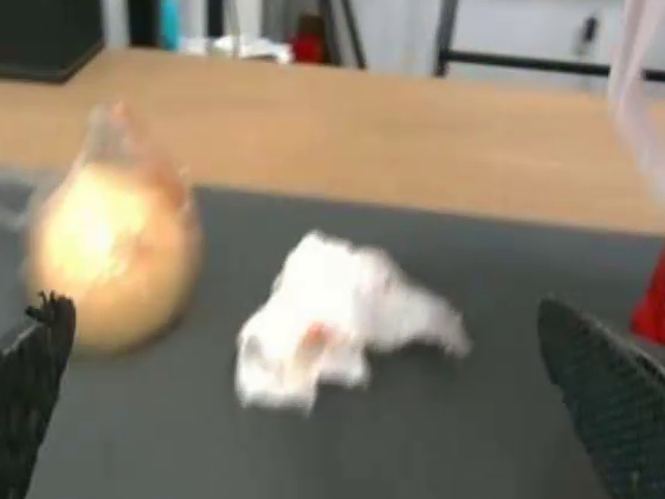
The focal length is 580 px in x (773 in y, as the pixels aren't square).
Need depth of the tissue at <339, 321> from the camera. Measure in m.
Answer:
0.280 m, roughly.
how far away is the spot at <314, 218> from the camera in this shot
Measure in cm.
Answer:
Estimated at 38.4 cm.
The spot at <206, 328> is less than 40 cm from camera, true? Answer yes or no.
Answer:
yes
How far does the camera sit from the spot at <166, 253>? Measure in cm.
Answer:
Its depth is about 26.7 cm.
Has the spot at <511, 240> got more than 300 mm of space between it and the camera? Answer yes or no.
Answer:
yes
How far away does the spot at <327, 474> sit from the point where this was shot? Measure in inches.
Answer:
9.2 in, roughly.
